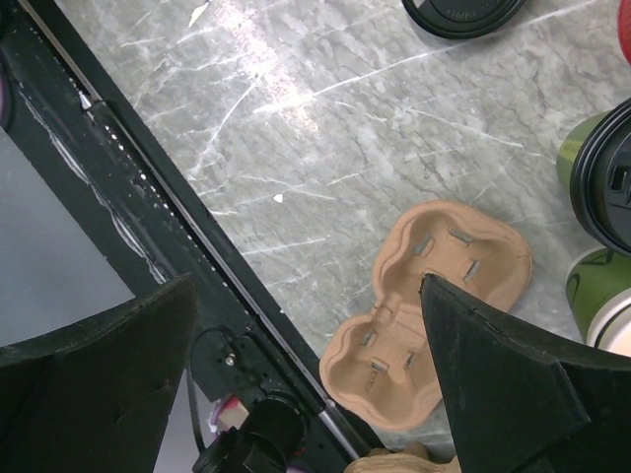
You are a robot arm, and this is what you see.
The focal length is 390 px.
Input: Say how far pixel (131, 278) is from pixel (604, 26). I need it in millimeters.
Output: It's about 491 millimeters.
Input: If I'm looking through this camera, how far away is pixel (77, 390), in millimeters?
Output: About 77 millimeters.
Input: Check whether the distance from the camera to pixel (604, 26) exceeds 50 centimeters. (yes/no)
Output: No.
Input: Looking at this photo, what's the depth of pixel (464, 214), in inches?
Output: Pixel (464, 214) sits about 10.9 inches away.
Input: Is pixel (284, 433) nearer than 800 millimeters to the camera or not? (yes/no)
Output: Yes.
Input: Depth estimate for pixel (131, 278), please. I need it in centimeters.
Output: 44.6 centimeters from the camera.
